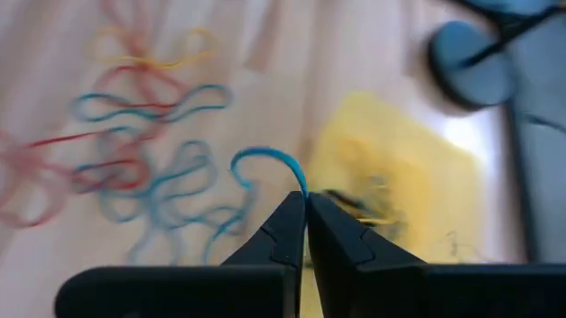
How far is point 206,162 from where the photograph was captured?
30.0cm

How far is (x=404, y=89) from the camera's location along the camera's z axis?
0.426 m

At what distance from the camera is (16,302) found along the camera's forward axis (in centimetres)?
22.3

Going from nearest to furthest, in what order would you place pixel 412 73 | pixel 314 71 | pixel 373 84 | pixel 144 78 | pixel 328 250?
pixel 328 250 → pixel 144 78 → pixel 314 71 → pixel 373 84 → pixel 412 73

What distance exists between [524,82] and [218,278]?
0.643 metres

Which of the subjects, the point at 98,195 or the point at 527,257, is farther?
the point at 527,257

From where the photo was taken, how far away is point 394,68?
1.410 ft

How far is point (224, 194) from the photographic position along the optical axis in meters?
0.298

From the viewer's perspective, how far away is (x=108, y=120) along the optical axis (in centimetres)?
27.9

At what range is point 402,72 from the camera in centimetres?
43.3

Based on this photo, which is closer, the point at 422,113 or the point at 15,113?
the point at 15,113

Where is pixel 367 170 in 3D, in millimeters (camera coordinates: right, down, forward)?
(104, 14, 363)

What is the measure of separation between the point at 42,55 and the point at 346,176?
33.3 cm

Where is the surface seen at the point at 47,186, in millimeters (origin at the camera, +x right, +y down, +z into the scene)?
(-201, 24, 248)

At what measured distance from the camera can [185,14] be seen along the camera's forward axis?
1.112 ft

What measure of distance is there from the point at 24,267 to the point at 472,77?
1.890ft

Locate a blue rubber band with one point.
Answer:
(261,150)

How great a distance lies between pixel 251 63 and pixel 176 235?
210mm
